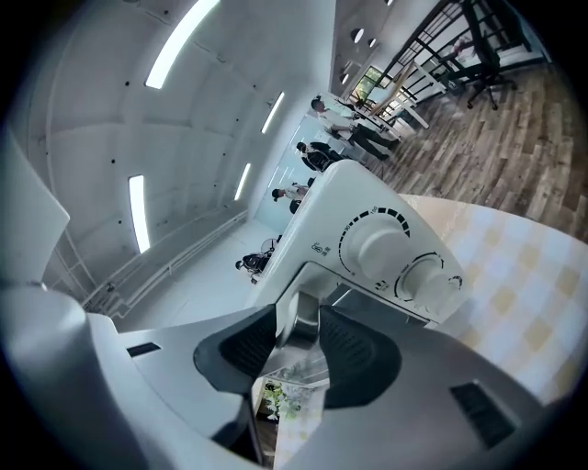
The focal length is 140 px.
Q1. the depth at the spot at [384, 285]?
A1. 0.10 m

Q2. Compared with the spot at [214, 147], is the spot at [241, 248] closer to the camera? (Y/N)
A2. N

Q3. What is the distance between the spot at [283, 135] and the spot at [241, 248], measured point to point?
A3. 4.46 m

Q4. The spot at [424, 291] is how far from the camera?
A4. 0.09 m

Q5. Estimate the distance from the camera to the spot at [178, 218].
A5. 3.50 m

